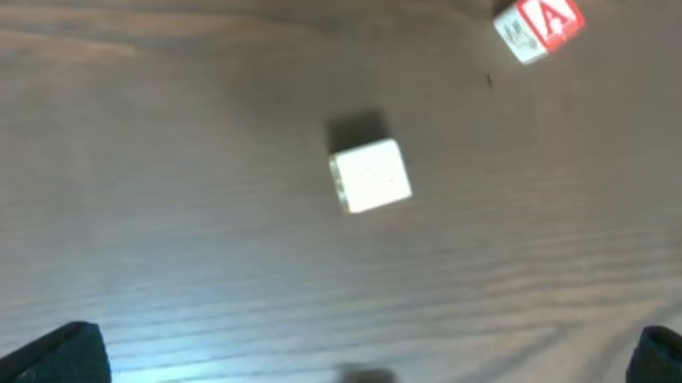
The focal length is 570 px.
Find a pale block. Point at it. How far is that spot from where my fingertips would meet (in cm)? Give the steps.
Where the fingertips would meet: pixel (356, 354), depth: about 9.5 cm
Pale block: pixel (368, 167), depth: about 27.4 cm
Forward = object depth - fingertip depth = 27.4 - 9.5 = 17.9 cm
Right of the fingertips: about 0.4 cm
Down from the fingertips: about -2.7 cm
Total distance = sqrt(forward^2 + right^2 + down^2) = sqrt(17.9^2 + 0.4^2 + (-2.7)^2) = 18.1 cm
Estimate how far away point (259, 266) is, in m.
0.29
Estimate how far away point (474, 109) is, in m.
0.32
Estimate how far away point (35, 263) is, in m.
0.27
